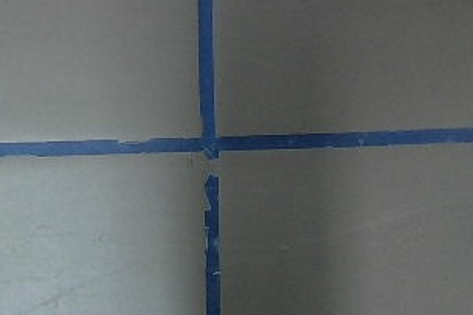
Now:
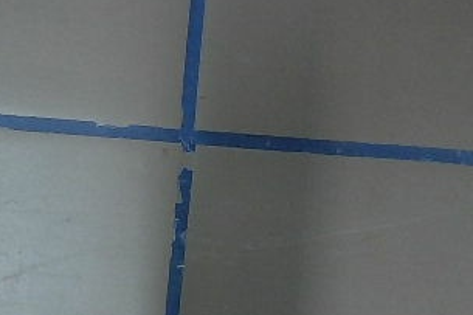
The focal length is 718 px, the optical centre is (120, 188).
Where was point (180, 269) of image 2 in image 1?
[216, 276]
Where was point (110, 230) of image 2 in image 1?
[143, 245]
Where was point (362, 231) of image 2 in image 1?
[393, 220]
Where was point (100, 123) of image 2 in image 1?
[121, 140]
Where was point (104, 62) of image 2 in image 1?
[120, 81]
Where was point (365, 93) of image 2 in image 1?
[381, 82]
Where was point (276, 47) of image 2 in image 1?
[288, 46]
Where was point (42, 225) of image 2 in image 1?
[75, 247]
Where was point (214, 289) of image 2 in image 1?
[252, 292]
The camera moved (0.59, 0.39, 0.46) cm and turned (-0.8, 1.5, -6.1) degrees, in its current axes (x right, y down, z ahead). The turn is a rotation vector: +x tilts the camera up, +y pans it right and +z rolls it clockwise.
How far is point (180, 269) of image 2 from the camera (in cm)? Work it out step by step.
In image 1: (216, 276)
Lens distortion: small
With the camera's turn undone = (216, 276) rotated by (0.8, -1.5, 6.1) degrees = (188, 274)
Parallax in x = 188 − 180 = 8 px, too small to triangulate
Estimated depth ≈ 49.5 cm
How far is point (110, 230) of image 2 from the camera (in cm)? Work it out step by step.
In image 1: (143, 245)
Lens distortion: small
With the camera's turn undone = (143, 245) rotated by (0.8, -1.5, 6.1) degrees = (119, 236)
Parallax in x = 119 − 110 = 9 px, too small to triangulate
Estimated depth ≈ 49.1 cm
